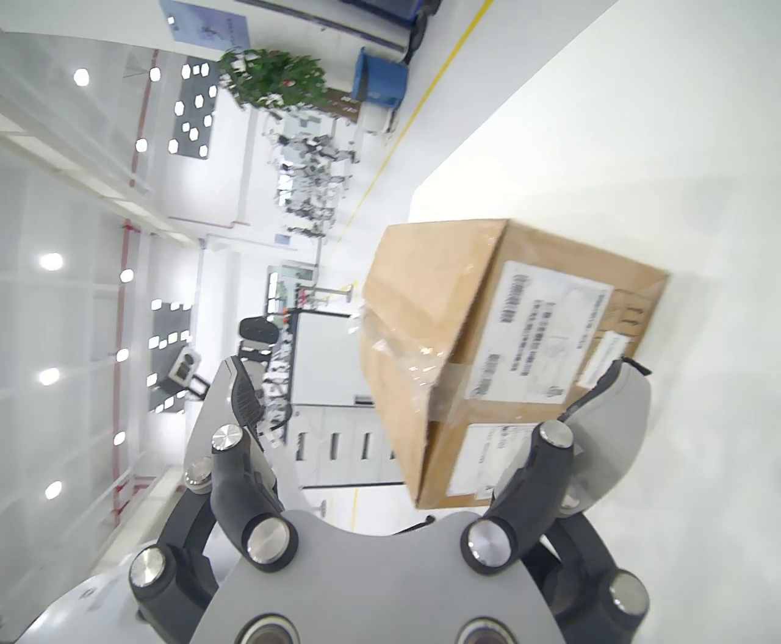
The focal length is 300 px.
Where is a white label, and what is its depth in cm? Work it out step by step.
Pixel: (543, 316)
Endpoints: (520, 402), (559, 272)
Size in the image = √((559 − 520)² + (402 − 272)²) = 136 px
Actual size ≈ 10.4 cm
Distance = focal length × actual size / size in the image = 300 × 10.4 / 136 = 22.9 cm
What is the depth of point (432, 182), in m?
0.715
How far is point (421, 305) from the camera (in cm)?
27.1
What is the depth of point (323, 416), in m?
1.049
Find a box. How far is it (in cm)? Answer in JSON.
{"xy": [489, 325], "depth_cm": 20.7}
